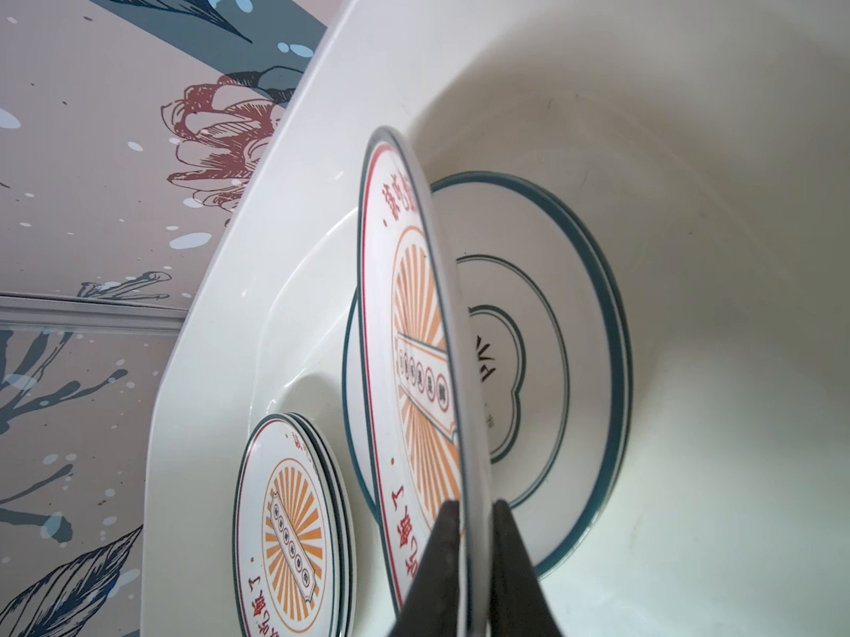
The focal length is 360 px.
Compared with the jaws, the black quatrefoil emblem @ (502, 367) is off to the right.
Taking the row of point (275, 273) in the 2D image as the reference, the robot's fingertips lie below it.
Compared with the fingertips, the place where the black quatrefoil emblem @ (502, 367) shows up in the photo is higher.
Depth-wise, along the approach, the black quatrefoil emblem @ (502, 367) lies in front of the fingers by 6.9 cm.
